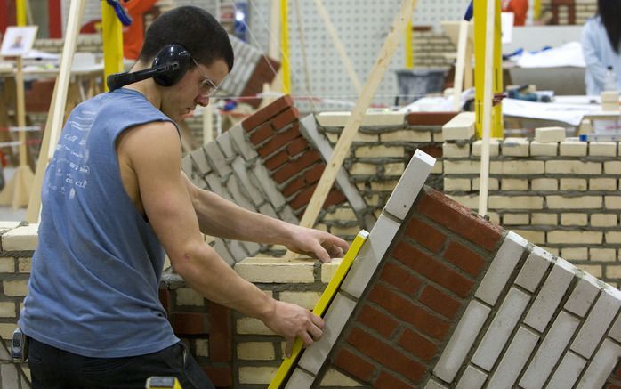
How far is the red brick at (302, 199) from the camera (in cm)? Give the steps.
Edges: (315, 186), (293, 208)
Actual size ~ 19.1 cm
Size in the image = sqrt((315 - 293)**2 + (208 - 186)**2) = 31 px
Focal length ~ 1640 px
Distance = focal length * actual size / size in the image = 1640 * 19.1 / 31 = 1010.5 cm
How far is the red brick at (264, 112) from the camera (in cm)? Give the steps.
Edges: (242, 127), (291, 98)
Actual size ~ 33.7 cm
Size in the image = sqrt((291 - 242)**2 + (127 - 98)**2) = 57 px
Distance = focal length * actual size / size in the image = 1640 * 33.7 / 57 = 969.6 cm
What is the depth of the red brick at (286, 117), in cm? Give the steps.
Edges: (271, 125), (297, 112)
Actual size ~ 17.4 cm
Size in the image = sqrt((297 - 271)**2 + (125 - 112)**2) = 29 px
Distance = focal length * actual size / size in the image = 1640 * 17.4 / 29 = 984.0 cm
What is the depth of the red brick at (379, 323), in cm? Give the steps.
Edges: (360, 311), (395, 330)
Actual size ~ 11.6 cm
Size in the image = sqrt((395 - 360)**2 + (330 - 311)**2) = 40 px
Distance = focal length * actual size / size in the image = 1640 * 11.6 / 40 = 475.6 cm
